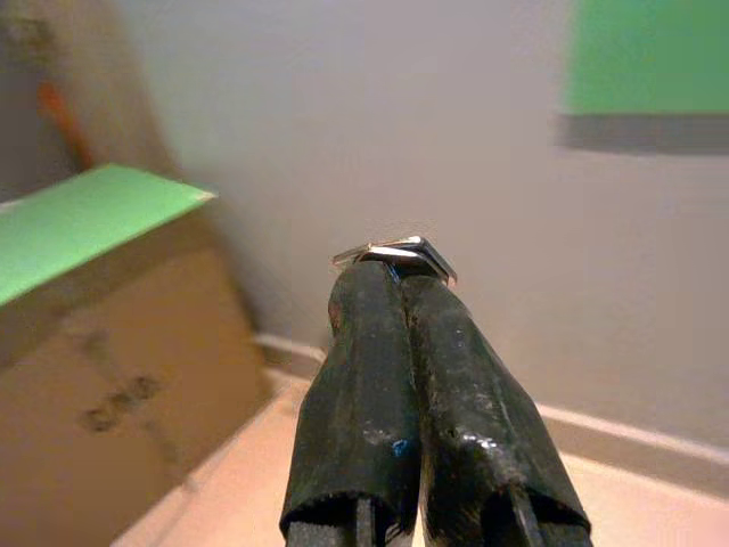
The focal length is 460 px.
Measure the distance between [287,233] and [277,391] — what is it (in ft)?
1.329

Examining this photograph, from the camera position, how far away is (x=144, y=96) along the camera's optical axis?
2.577 ft

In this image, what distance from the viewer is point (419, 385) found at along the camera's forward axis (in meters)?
0.063

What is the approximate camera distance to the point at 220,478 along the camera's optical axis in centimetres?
88.3

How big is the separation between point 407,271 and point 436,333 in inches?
1.17

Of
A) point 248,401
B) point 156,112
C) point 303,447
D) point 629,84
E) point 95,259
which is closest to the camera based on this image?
point 303,447

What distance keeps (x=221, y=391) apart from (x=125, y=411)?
174 mm

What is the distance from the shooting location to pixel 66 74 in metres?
0.985

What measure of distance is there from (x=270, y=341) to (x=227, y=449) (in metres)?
0.233

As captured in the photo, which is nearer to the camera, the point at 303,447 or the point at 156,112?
the point at 303,447

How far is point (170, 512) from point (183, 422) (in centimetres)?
17.2

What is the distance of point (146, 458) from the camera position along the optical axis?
811 millimetres

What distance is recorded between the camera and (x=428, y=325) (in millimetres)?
72

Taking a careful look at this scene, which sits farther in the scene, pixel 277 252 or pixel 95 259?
pixel 277 252

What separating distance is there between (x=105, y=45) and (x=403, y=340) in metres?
1.061

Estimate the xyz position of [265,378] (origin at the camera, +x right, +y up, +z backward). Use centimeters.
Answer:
(-21.1, -23.6, -97.3)

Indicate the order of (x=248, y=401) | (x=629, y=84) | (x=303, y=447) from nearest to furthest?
1. (x=303, y=447)
2. (x=629, y=84)
3. (x=248, y=401)

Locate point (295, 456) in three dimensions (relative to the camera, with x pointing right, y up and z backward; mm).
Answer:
(-9, -25, -59)

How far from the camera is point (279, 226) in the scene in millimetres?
811

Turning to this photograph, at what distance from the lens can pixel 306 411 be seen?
62mm

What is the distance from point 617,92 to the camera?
0.473 meters

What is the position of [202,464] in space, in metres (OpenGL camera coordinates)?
(-0.323, -0.389, -0.903)

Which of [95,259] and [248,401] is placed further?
[248,401]
